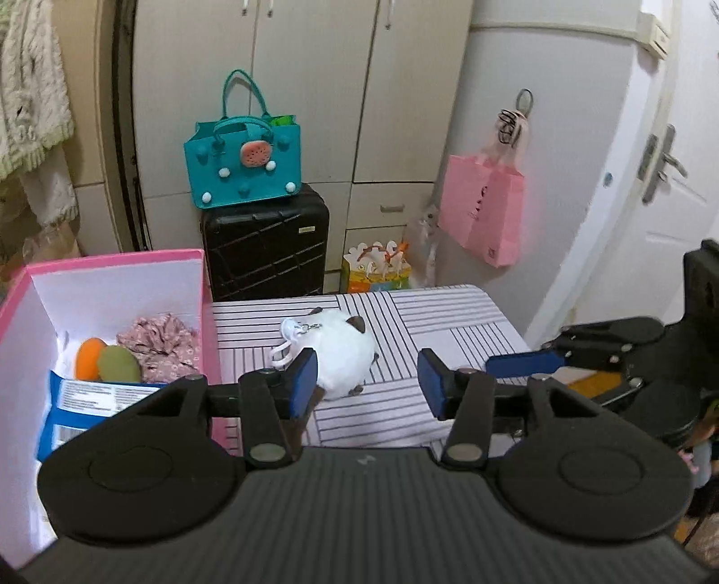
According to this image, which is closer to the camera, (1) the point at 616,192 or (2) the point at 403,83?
(1) the point at 616,192

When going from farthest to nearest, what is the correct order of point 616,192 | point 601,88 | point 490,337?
point 616,192 > point 601,88 > point 490,337

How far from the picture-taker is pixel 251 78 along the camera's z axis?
0.795m

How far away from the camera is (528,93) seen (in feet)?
2.511

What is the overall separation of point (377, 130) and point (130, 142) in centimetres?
84.1

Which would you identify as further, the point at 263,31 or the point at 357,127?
the point at 357,127

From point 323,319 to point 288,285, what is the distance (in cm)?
72.8

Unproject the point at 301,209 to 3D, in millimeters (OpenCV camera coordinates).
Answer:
(-165, -183, 891)

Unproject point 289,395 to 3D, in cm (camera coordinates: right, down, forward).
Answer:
(-2.2, 3.6, 9.7)

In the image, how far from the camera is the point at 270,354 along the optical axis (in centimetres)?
33.1

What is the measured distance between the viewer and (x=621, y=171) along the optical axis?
0.589 m

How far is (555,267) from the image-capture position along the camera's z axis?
758 millimetres

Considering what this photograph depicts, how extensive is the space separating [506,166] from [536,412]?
0.936 meters

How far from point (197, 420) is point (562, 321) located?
103.7 centimetres

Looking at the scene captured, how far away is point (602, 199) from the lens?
24.76 inches

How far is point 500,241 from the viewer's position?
0.851 meters

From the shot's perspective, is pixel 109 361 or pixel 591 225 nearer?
pixel 109 361

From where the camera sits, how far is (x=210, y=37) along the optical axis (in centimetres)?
67.2

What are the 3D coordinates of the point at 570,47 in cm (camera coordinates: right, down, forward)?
(52.5, -58.0, 57.8)

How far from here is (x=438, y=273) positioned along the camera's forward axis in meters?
1.323

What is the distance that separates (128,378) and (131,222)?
0.647 m

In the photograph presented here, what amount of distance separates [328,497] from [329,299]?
0.371 metres

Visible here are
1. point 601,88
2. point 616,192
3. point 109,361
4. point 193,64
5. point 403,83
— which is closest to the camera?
point 109,361
